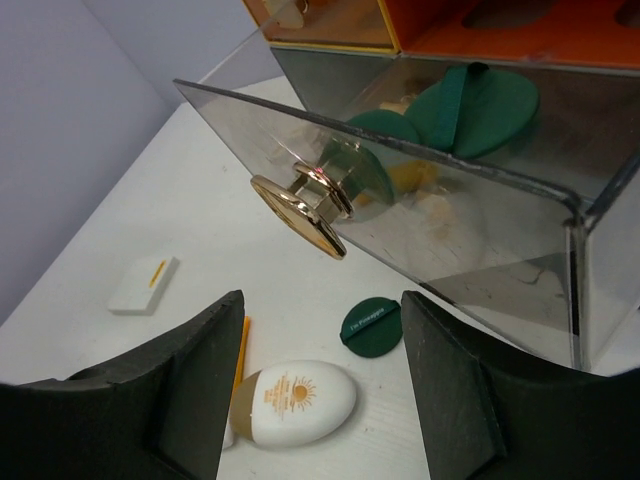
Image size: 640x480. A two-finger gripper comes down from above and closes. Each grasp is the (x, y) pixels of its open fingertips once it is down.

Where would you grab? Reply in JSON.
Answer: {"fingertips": [[290, 465], [299, 352]]}

